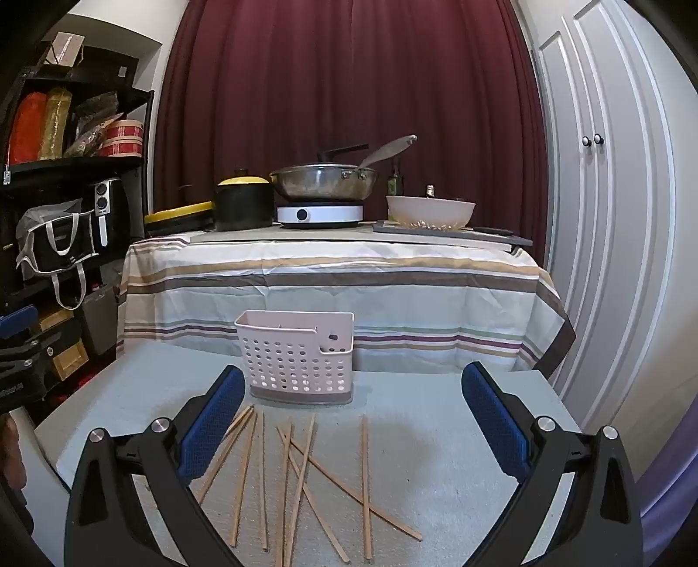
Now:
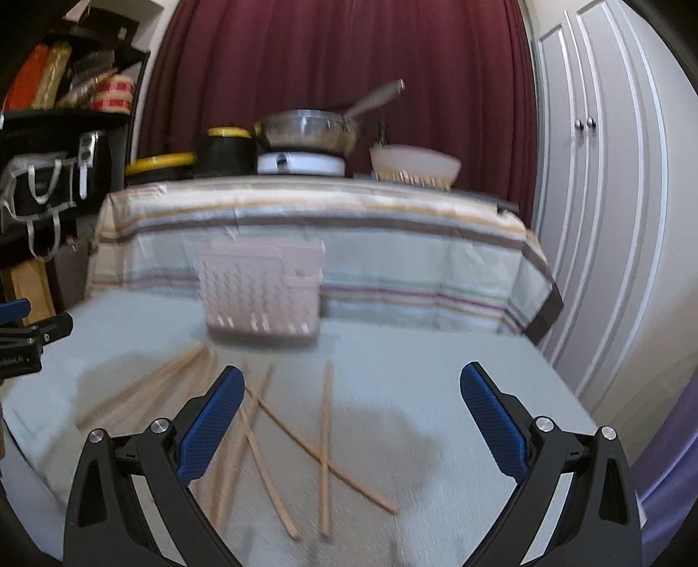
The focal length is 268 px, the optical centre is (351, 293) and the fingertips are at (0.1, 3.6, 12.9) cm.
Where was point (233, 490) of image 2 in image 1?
[296, 531]
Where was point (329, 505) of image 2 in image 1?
[371, 537]
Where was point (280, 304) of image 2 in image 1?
[318, 370]
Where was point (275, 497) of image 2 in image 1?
[330, 533]
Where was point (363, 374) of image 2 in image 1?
[393, 424]
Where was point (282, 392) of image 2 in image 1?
[326, 446]
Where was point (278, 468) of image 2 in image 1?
[329, 511]
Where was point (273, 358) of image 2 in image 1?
[315, 415]
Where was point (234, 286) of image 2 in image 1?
[273, 354]
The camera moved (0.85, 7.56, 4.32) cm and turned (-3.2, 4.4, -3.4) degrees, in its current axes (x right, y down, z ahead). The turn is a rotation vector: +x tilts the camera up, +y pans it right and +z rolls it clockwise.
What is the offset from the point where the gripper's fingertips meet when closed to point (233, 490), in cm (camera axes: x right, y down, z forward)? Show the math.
Same point in image 1: (296, 531)
Lens distortion: too large to triangulate
Depth by eye ≈ 16.4 cm
Right of the camera ≈ -9.9 cm
Down from the camera ≈ 16.6 cm
From the fingertips = (right, down, depth) - fingertips = (-9.9, 16.6, 16.4) - (0.1, 3.6, 12.9) = (-10.0, 13.0, 3.5) cm
Would the fingertips close on that exact spot? no
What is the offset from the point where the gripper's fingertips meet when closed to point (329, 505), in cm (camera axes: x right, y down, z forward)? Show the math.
Same point in image 1: (371, 537)
Lens distortion: too large to triangulate
Depth by eye ≈ 16.7 cm
Right of the camera ≈ -1.7 cm
Down from the camera ≈ 17.3 cm
From the fingertips = (right, down, depth) - fingertips = (-1.7, 17.3, 16.7) - (0.1, 3.6, 12.9) = (-1.8, 13.7, 3.8) cm
Would the fingertips close on that exact spot? no
